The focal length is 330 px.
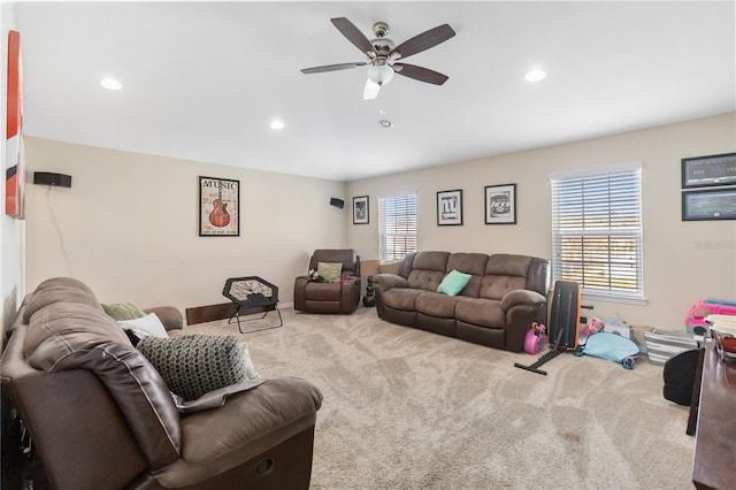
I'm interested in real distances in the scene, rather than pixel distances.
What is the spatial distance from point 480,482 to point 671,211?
138 inches

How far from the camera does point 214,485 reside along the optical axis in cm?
114

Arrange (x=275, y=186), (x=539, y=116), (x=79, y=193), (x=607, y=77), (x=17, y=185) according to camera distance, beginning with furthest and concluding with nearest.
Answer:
(x=275, y=186) → (x=79, y=193) → (x=539, y=116) → (x=607, y=77) → (x=17, y=185)

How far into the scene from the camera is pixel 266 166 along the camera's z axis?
5457mm

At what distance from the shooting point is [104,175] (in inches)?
166

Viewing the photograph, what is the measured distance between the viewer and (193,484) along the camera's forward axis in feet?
3.57

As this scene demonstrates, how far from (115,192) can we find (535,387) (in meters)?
5.20

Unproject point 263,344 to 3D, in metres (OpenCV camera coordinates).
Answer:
(-1.19, 1.14, 3.84)

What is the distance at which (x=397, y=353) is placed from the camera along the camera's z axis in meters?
3.50

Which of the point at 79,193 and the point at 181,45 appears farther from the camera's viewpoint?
the point at 79,193

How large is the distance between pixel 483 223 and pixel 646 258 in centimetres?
191

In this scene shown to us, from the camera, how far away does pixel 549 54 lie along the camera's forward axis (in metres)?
2.19

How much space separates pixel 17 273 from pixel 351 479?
2.35 m

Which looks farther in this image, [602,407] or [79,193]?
[79,193]

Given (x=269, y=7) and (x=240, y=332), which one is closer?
(x=269, y=7)

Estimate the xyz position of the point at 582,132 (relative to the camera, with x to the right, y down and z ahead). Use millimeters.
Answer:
(2397, -1253, 3742)

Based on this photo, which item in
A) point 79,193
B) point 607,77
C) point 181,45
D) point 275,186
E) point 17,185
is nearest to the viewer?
point 17,185

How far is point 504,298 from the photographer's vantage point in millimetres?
3631

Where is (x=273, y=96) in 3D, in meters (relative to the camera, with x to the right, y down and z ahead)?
(-0.81, -1.27, 2.85)

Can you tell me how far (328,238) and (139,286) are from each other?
10.6 ft

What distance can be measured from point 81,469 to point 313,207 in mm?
5659

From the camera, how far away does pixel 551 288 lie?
4.21 m

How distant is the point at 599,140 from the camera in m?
3.90
